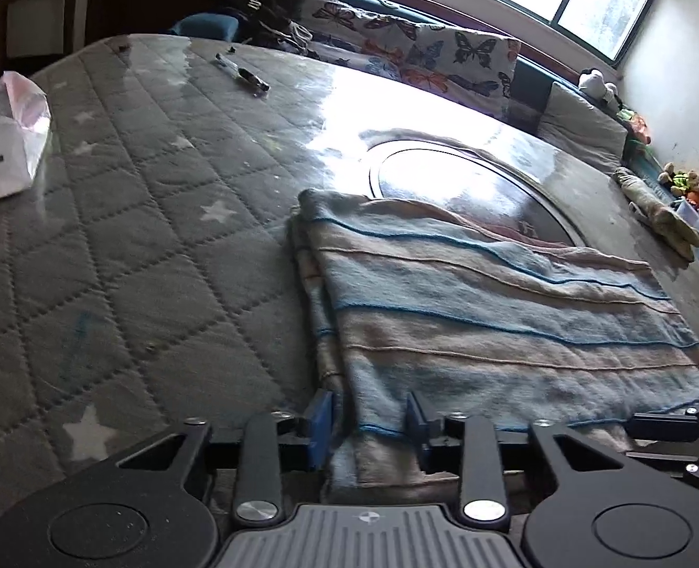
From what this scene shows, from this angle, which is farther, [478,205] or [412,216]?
[478,205]

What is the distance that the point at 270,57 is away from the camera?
1.658ft

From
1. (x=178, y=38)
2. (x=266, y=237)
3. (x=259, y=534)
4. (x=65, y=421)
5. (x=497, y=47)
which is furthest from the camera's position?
(x=497, y=47)

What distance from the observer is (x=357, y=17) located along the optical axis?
4.945ft

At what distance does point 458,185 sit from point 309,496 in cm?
31.8

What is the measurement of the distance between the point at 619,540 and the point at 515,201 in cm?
39.6

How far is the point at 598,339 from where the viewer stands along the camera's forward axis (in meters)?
0.25

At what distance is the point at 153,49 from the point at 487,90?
1686mm

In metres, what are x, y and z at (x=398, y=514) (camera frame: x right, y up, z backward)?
(0.008, -0.040, -0.059)

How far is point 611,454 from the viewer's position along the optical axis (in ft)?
0.21

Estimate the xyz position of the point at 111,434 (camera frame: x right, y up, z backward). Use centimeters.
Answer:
(-10.0, -6.1, -13.2)

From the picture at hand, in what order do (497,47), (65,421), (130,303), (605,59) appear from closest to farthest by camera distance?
1. (65,421)
2. (130,303)
3. (497,47)
4. (605,59)

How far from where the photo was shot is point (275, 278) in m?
0.21

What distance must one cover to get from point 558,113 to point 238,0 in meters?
1.68

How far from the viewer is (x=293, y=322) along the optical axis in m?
0.20

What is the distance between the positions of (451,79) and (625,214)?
143.7 centimetres

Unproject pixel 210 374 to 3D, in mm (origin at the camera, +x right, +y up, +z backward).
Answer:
(-63, -40, -166)

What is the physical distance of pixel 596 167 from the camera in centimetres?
171.5

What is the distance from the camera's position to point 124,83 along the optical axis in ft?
1.15

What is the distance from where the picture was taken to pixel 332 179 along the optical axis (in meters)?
0.30

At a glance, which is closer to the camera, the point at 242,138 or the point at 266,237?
the point at 266,237

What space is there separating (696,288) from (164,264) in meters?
0.72

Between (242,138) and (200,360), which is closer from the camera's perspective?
(200,360)
